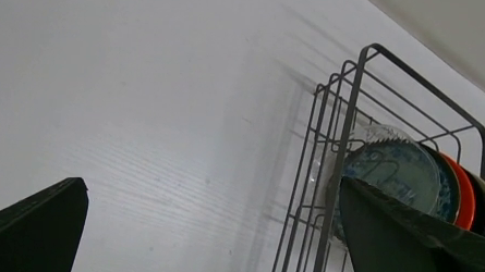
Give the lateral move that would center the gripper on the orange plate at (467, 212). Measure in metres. 0.261 right
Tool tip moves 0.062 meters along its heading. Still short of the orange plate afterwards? Yes.
